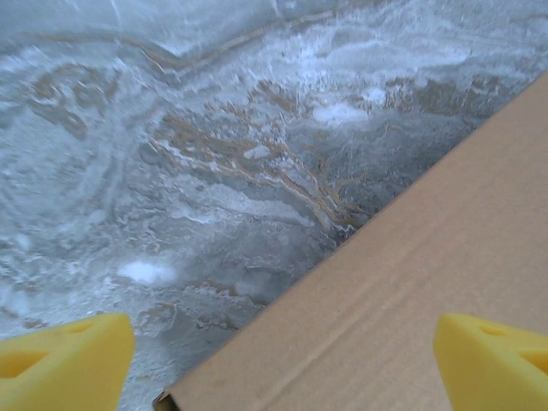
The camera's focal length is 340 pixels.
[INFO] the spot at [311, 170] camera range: 21.8 cm
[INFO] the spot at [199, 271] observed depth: 19.7 cm
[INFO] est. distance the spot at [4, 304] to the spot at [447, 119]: 29.9 cm
